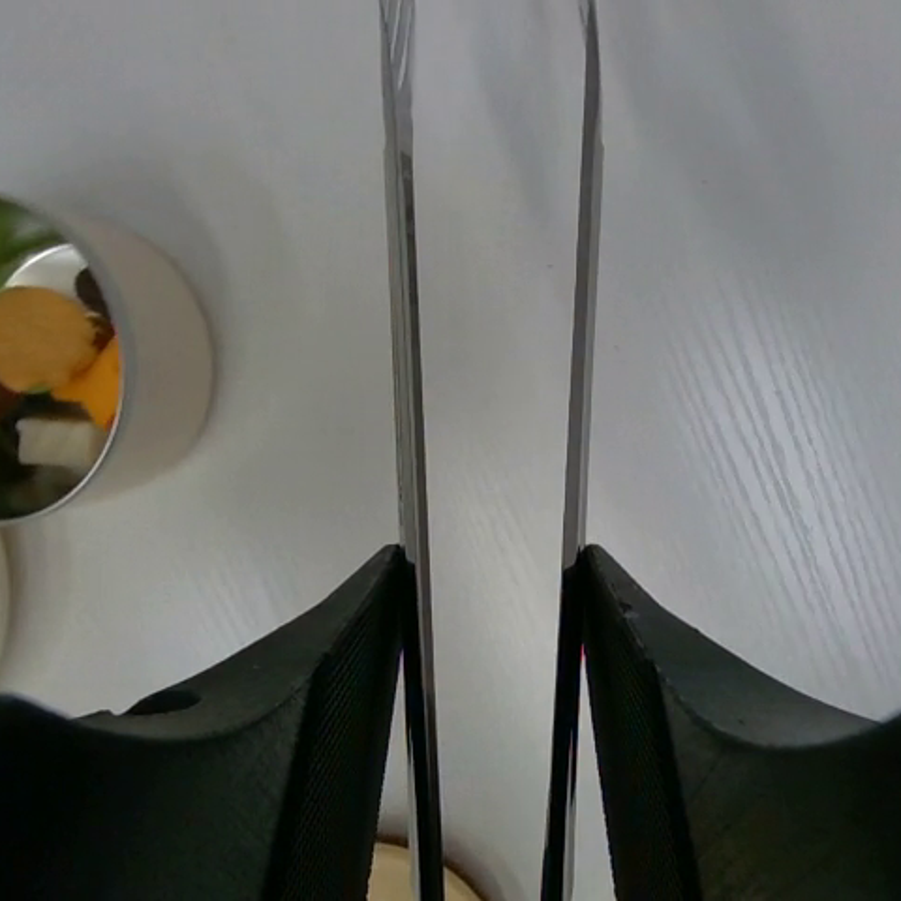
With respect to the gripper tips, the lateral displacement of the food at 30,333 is 18 centimeters to the left.
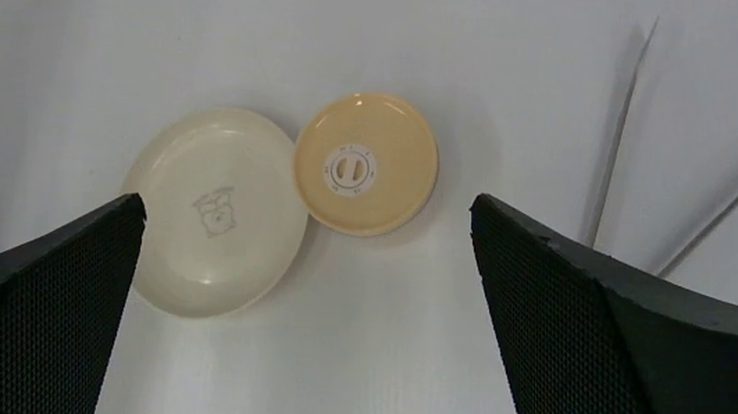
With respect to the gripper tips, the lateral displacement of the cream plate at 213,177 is 10 centimeters to the left.
